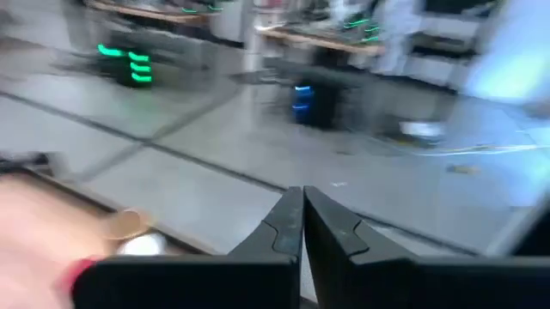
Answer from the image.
<question>If I pad the canvas so the tan lid at x=127, y=224 ends up centred, which side needs no padding, right or left?
(A) left
(B) right</question>
<answer>B</answer>
<question>With pixel x growing to the right, is the tan lid at x=127, y=224's x-coordinate larger or smaller than the gripper's in the camera image?
(A) larger
(B) smaller</question>
<answer>B</answer>
<question>If you stood behind the camera looking the way it points, which hand would be on the side of the white lid at x=142, y=245: right or left?
(A) left
(B) right</question>
<answer>A</answer>
<question>To get farther from the white lid at x=142, y=245, which way should the gripper slide sideways in the camera's view, right or left?
(A) right
(B) left</question>
<answer>A</answer>
